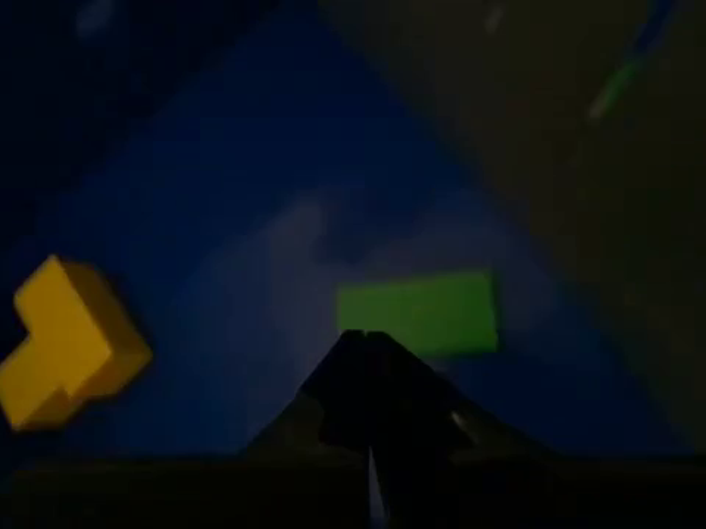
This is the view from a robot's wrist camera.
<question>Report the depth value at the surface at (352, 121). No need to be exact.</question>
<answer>0.22 meters.</answer>
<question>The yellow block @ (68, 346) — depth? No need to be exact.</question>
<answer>0.20 meters.</answer>
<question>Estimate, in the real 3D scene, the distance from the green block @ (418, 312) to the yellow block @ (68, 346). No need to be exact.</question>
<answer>About 0.15 meters, straight-line.</answer>
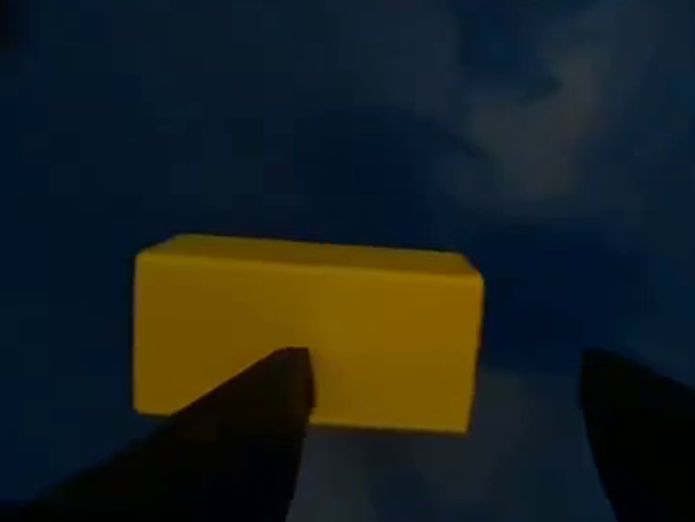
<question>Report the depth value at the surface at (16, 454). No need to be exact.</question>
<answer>0.15 meters.</answer>
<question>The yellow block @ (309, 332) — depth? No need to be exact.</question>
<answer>0.11 meters.</answer>
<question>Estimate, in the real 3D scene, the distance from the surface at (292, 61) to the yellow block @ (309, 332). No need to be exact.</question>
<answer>About 0.06 meters, straight-line.</answer>
